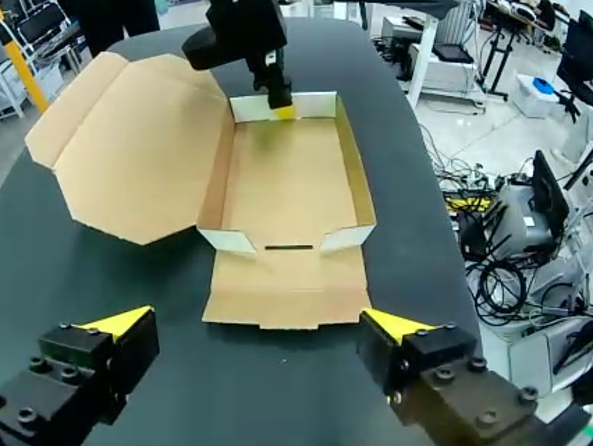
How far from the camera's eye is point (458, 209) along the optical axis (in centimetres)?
109.5

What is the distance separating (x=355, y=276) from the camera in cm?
25.6

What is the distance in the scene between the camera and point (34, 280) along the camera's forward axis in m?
0.24

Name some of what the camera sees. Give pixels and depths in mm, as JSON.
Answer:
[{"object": "box", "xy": [287, 176], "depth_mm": 315}]

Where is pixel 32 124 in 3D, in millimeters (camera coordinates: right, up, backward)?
(-2213, 820, -1636)

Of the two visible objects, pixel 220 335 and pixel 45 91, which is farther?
pixel 45 91

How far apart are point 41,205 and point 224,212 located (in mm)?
281

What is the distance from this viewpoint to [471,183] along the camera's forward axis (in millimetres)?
1271

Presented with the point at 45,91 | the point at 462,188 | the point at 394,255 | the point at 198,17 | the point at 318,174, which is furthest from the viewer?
the point at 198,17

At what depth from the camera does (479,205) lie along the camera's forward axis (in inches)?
43.77

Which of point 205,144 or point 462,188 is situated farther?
point 462,188

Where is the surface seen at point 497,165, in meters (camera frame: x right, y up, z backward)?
(1.195, 0.312, -1.410)

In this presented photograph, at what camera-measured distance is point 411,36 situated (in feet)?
5.39

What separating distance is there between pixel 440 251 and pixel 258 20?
0.929 ft

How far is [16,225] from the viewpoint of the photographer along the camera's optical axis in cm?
27.7

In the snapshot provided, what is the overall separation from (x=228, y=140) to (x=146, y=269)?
0.570 ft

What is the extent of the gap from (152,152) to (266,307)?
0.552 feet

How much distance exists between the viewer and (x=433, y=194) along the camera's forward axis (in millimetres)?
311
